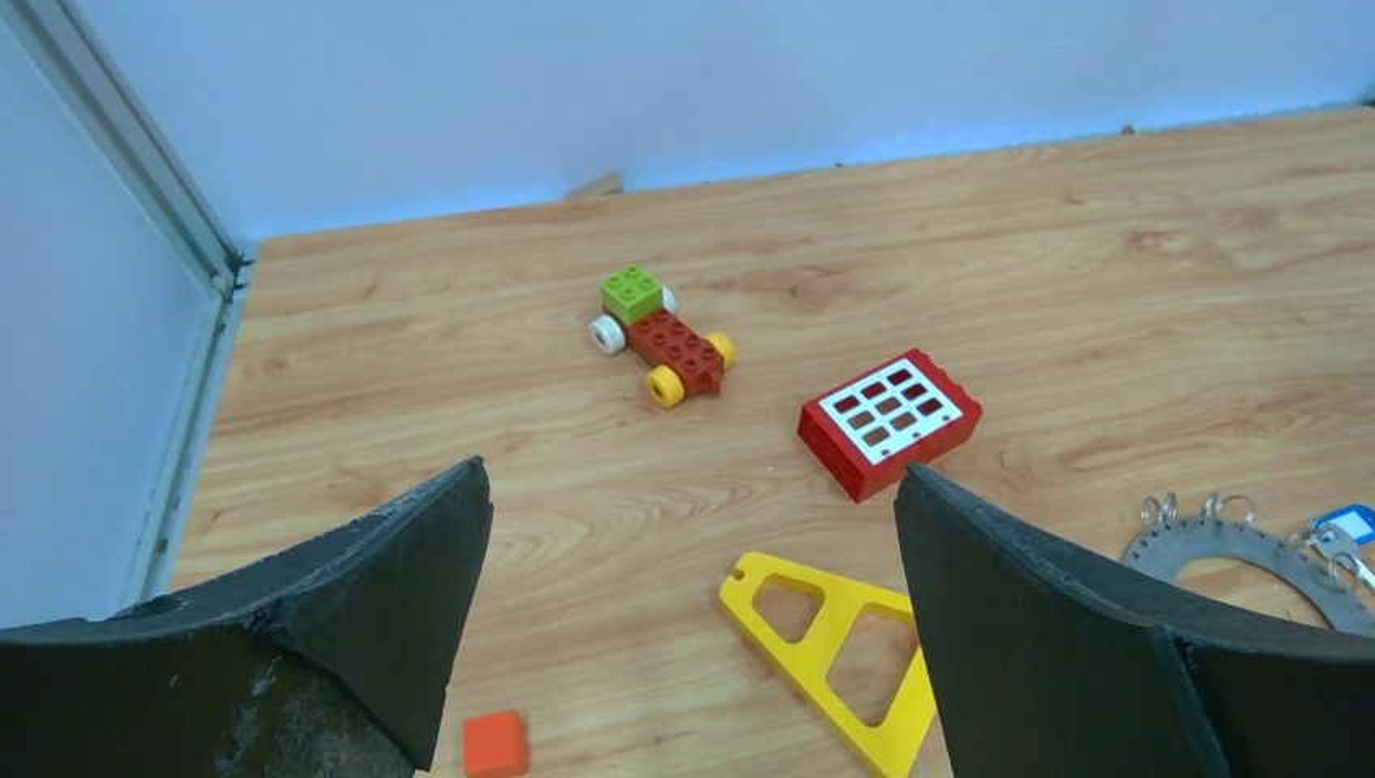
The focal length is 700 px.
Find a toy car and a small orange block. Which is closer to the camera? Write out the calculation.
Toy car: at (638, 323), depth: about 48.8 cm
Small orange block: at (493, 733), depth: about 33.0 cm
Depths: 33.0 < 48.8
Closer: small orange block
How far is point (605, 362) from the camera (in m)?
0.51
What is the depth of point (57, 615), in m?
0.38
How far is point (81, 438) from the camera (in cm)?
42.4
